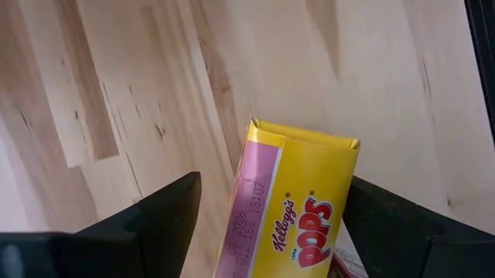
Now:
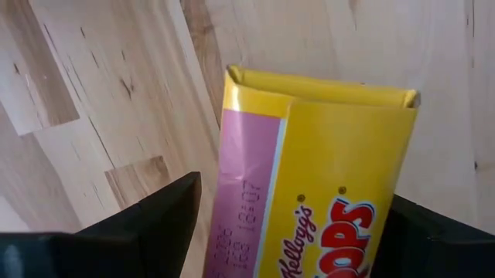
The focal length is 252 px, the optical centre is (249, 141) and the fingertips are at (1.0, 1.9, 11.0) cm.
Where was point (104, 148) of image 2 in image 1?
[135, 179]
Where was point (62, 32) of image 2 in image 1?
[115, 90]
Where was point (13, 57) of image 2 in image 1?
[75, 106]
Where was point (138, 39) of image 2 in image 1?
[172, 95]
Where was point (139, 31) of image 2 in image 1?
[173, 89]
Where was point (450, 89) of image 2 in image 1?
[418, 140]
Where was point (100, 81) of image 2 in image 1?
[139, 126]
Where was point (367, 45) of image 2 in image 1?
[349, 103]
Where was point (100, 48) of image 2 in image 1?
[142, 101]
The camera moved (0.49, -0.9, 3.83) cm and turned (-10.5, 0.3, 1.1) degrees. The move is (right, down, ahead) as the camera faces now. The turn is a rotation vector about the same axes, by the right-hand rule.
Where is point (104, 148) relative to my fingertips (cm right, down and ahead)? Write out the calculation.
Same point in image 1: (135, 179)
Lens distortion: small
With the camera's turn undone = (135, 179) rotated by (10.5, -0.3, -1.1) degrees = (135, 135)
Disparity in x = 135 - 104 = 31 px
Pixels from centre = 135 - 249 = -114 px
Depth = (focal length * move right - pixels from centre * move ahead) / disparity = (252 * 0.49 - (-114) * 3.83) / 31 = (123.48 - (-436.62)) / 31 = 560.1 / 31 = 18.1 cm
Right of the camera = (x - centre x) * depth / focal length = (104 - 249) * 18.1 / 252 = -10.4 cm
Down from the camera = (y - centre y) * depth / focal length = (148 - 141) * 18.1 / 252 = 0.5 cm
Offset = (right, down, depth) - fingertips = (-10.4, 0.5, 18.1) - (1.0, 1.9, 11.0) = (-11.4, -1.4, 7.1) cm
Between the fingers? no
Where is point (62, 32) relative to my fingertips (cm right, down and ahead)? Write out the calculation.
Same point in image 1: (115, 90)
Lens distortion: small
With the camera's turn undone = (115, 90) rotated by (10.5, -0.3, -1.1) degrees = (104, 42)
Disparity in x = 104 - 62 = 42 px
Pixels from centre = 104 - 249 = -145 px
Depth = (focal length * move right - pixels from centre * move ahead) / disparity = (252 * 0.49 - (-145) * 3.83) / 42 = (123.48 - (-555.35)) / 42 = 678.83 / 42 = 16.2 cm
Right of the camera ~ -12.2 cm
Down from the camera ~ -7.1 cm
Offset = (right, down, depth) - fingertips = (-12.2, -7.1, 16.2) - (1.0, 1.9, 11.0) = (-13.2, -9.0, 5.2) cm
Between the fingers? no
